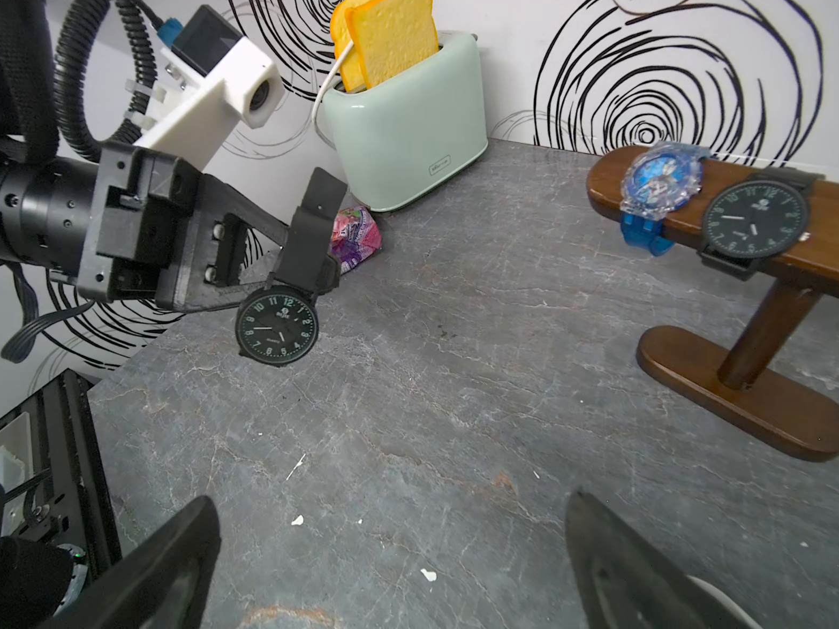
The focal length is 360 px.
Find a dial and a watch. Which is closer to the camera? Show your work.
Dial: pixel (756, 217), depth: about 18.4 cm
Watch: pixel (664, 172), depth: about 21.0 cm
Depths: 18.4 < 21.0
Closer to the camera: dial
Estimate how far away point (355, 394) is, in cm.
36.9
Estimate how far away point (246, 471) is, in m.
0.347
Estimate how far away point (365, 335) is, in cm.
41.7
